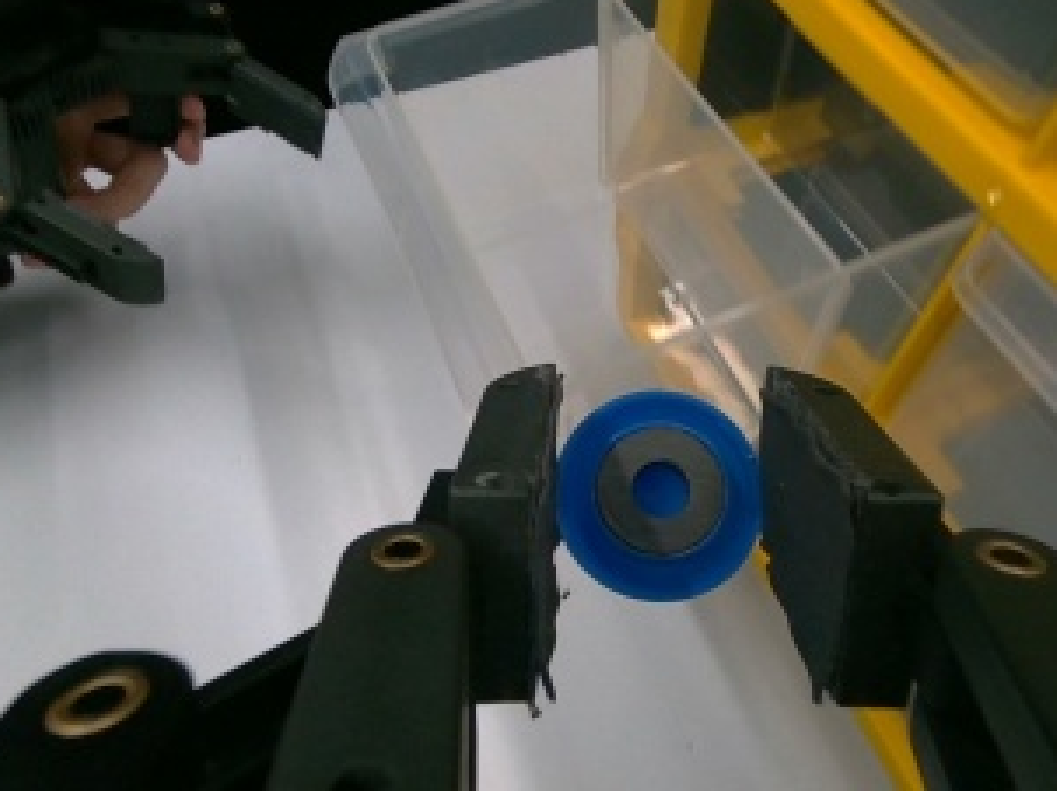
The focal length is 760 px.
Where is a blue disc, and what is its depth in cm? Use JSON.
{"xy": [659, 470], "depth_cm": 8.8}
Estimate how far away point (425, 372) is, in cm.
37.1
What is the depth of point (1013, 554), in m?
0.068
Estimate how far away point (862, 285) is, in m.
0.158
